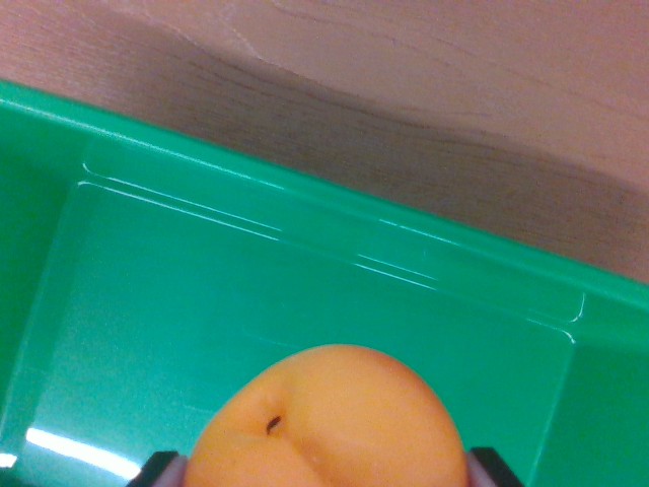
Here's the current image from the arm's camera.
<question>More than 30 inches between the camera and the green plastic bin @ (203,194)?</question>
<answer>No</answer>
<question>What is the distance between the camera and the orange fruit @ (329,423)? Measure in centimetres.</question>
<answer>~12.7 centimetres</answer>
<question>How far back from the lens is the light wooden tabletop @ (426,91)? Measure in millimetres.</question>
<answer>~410 millimetres</answer>
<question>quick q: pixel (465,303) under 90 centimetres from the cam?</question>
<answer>Yes</answer>
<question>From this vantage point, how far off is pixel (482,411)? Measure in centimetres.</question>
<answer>~41.4 centimetres</answer>
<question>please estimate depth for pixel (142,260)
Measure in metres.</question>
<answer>~0.399 metres</answer>
